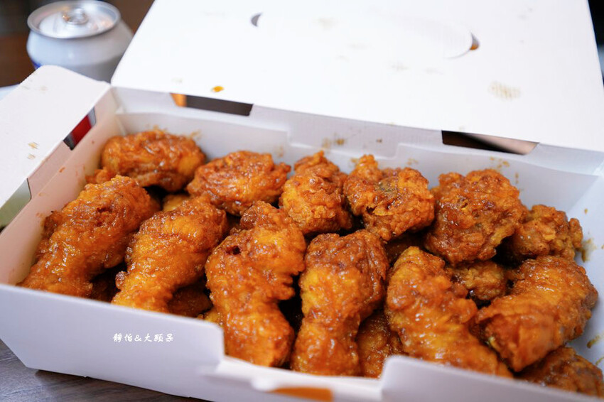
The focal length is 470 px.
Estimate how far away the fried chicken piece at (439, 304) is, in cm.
23.5
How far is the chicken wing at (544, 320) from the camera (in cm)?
23.5
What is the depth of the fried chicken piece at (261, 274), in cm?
24.6
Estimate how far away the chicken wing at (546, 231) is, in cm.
27.5
